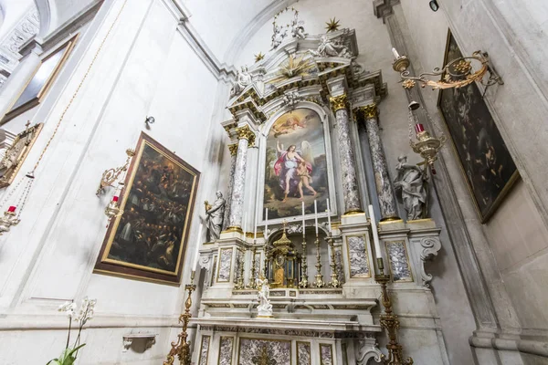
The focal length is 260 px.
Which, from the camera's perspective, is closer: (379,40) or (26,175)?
(26,175)

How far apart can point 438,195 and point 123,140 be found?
5.34 meters

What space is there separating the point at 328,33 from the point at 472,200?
211 inches

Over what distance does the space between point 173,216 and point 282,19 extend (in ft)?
25.0

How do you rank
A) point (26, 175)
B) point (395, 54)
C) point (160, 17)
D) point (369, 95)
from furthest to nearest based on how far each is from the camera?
point (160, 17) → point (369, 95) → point (26, 175) → point (395, 54)

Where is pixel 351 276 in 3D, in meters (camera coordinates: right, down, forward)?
(1.09, 1.33, 3.66)

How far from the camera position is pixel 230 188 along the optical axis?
5664 mm

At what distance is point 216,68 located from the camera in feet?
26.8

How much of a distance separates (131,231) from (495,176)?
16.4ft

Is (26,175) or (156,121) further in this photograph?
(156,121)

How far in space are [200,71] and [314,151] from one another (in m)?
4.43

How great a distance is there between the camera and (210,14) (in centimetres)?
814

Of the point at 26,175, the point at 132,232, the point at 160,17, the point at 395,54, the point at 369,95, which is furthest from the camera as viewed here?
the point at 160,17

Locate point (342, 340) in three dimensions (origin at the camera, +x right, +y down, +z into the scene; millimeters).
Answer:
(784, 1802, 2961)

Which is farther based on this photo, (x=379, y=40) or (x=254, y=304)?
(x=379, y=40)

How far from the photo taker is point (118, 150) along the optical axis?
4434 mm

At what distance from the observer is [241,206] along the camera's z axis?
17.2 feet

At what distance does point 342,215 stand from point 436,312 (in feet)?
5.51

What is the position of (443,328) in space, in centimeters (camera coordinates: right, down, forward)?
(227, 196, 349)

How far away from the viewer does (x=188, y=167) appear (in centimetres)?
594

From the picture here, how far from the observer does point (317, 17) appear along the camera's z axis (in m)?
8.17

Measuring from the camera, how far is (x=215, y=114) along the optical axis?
24.3 feet

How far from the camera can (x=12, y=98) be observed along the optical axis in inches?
273
